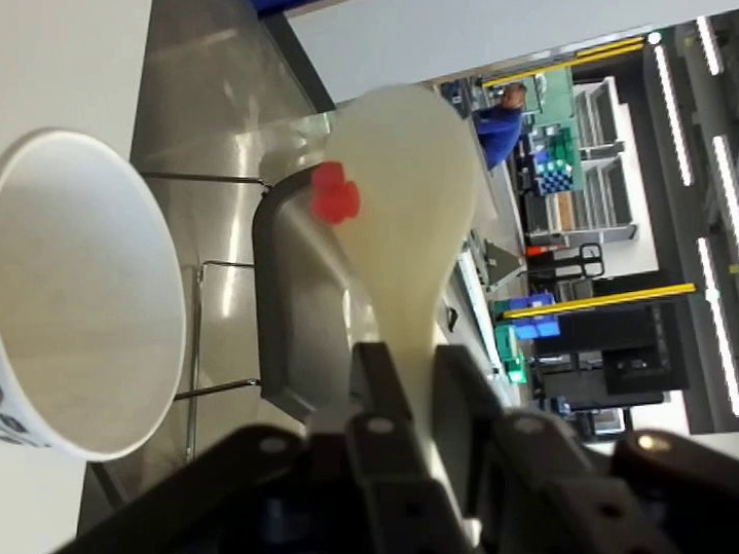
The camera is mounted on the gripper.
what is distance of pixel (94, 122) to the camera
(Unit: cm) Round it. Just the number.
40

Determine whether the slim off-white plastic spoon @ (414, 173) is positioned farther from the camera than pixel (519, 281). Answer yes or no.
no

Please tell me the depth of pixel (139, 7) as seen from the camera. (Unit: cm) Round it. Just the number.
47

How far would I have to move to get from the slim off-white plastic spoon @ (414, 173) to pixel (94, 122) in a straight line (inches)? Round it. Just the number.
11

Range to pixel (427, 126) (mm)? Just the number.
190

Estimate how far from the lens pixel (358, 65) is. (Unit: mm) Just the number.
2968

